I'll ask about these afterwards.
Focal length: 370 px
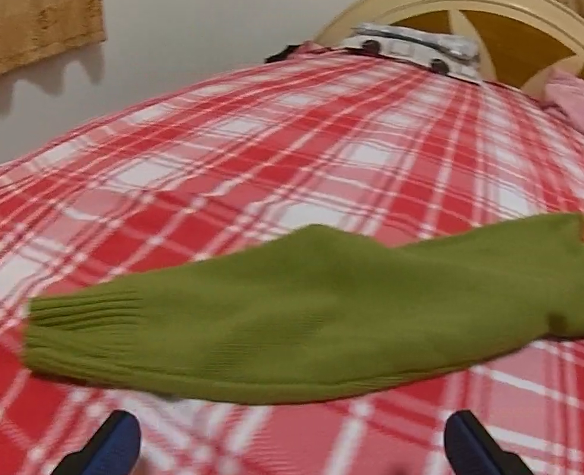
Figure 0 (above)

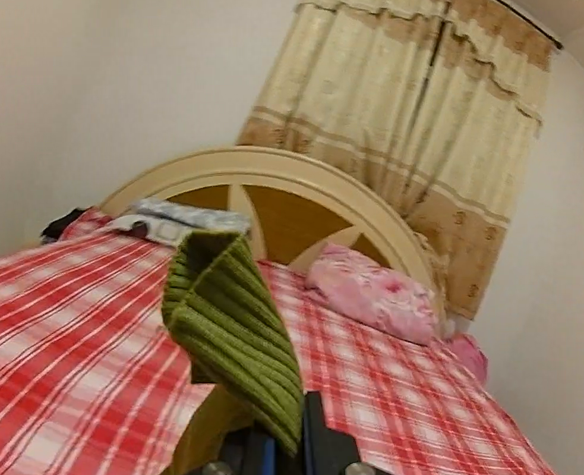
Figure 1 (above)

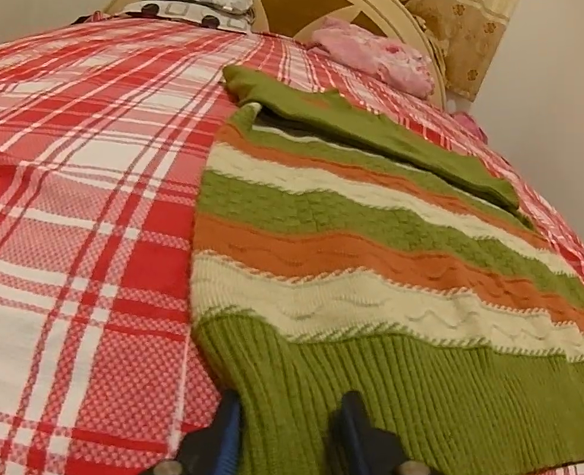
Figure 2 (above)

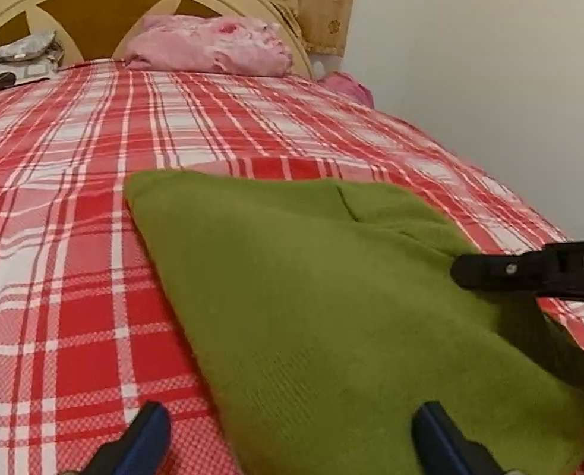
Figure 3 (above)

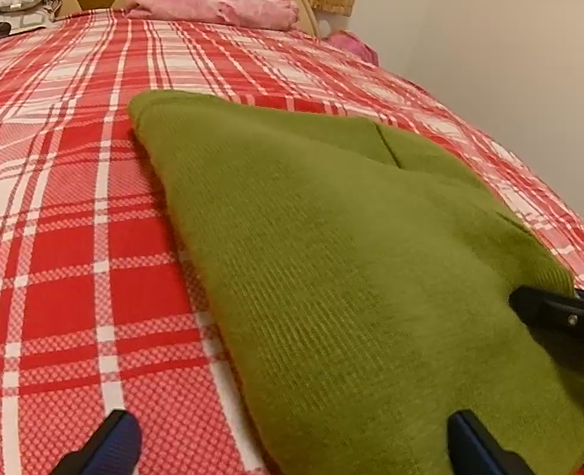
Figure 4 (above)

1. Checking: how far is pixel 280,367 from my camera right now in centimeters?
10.1
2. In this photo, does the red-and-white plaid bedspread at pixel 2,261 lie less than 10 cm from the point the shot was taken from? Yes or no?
no
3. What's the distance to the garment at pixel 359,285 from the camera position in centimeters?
11.4
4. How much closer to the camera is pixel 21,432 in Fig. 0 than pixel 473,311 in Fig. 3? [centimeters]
5.4
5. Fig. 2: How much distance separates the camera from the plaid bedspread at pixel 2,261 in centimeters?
12.5
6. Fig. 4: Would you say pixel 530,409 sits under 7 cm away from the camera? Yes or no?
no
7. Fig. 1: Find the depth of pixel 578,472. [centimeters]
106.6
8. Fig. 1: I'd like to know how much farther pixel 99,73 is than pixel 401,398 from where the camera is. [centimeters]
92.8
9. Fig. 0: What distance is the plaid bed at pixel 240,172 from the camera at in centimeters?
33.2
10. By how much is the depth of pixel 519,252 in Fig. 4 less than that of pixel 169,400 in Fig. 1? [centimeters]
31.3
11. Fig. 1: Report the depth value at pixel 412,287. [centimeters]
149.4
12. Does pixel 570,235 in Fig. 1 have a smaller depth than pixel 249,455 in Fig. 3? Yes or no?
no
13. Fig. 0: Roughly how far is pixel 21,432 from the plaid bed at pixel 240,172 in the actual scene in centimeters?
27.2
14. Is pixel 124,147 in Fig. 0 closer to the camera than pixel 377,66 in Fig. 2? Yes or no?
yes
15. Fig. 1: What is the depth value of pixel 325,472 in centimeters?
6.7
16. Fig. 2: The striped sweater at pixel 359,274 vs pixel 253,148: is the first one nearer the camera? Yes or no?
yes
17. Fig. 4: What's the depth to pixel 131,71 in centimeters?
39.7
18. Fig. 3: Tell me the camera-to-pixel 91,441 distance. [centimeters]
12.1
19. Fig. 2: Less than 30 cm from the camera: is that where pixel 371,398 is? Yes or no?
yes
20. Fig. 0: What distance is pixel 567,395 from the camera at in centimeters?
15.3
